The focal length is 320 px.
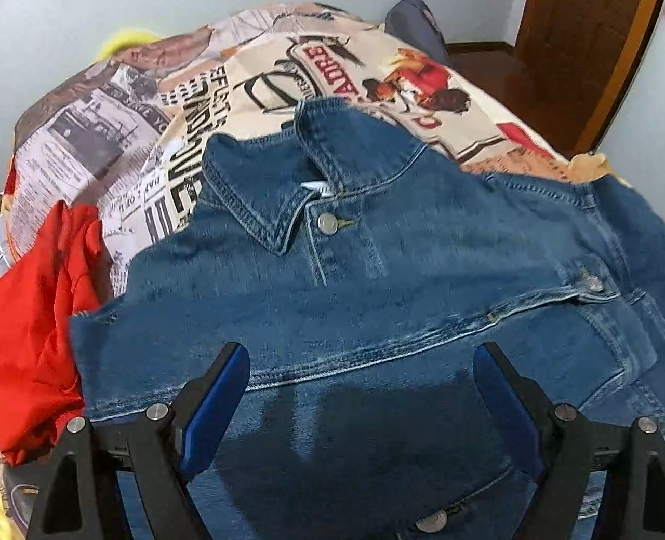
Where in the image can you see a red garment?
(33, 321)

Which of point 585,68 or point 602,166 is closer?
point 602,166

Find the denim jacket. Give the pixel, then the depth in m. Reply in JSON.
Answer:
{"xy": [371, 290], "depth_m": 0.206}

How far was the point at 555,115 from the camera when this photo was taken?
113.7 centimetres

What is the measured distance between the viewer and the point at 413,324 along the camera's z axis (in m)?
0.189

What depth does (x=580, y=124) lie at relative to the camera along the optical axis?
1.106 metres

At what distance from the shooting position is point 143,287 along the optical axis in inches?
8.33

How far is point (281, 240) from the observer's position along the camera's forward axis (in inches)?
8.68

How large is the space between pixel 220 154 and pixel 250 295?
0.112 meters

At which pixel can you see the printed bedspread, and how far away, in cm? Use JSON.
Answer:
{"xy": [163, 113], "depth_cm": 37.7}

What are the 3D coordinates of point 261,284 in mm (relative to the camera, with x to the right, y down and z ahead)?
(-48, 10, 211)

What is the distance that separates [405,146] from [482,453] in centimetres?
22.3

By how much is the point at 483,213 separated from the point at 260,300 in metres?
0.184

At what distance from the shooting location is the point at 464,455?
0.446 feet

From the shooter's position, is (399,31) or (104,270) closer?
(104,270)

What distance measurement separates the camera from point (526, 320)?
17.9 cm

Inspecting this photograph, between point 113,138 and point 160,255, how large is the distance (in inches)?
10.58

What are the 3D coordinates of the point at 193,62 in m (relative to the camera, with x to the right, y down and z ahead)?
(-0.242, -0.341, 0.414)

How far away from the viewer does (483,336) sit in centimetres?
17.7
